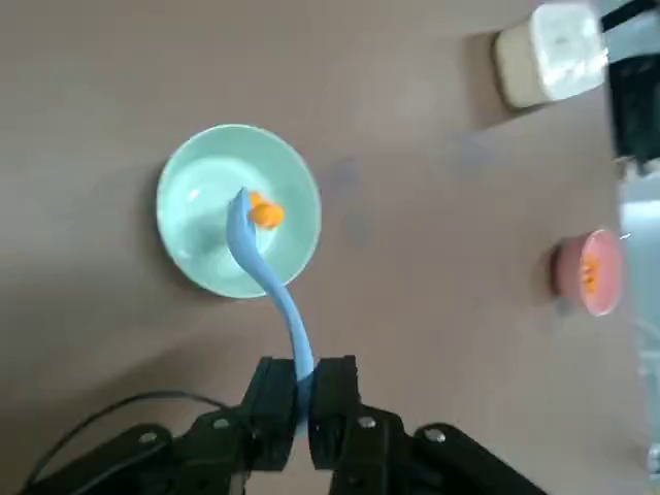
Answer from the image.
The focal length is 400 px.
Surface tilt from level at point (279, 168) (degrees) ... 70
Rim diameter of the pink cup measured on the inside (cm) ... 13
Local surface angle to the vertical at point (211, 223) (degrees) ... 89
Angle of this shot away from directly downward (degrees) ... 36
